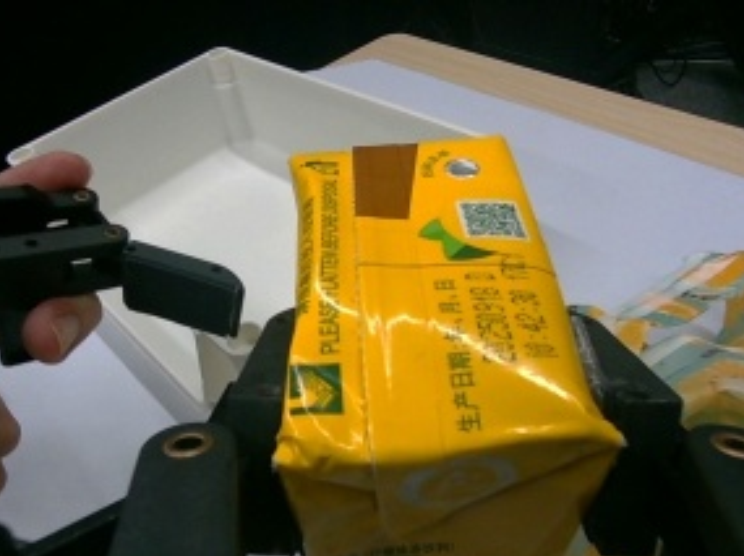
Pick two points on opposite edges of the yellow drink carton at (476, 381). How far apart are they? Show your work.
Physical size ≈ 3.5 cm
Opposite edges: (288, 381), (583, 381)
Apparent size = 583 − 288 = 295 px
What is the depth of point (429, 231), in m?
0.081
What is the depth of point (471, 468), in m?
0.063
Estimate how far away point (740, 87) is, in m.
1.612
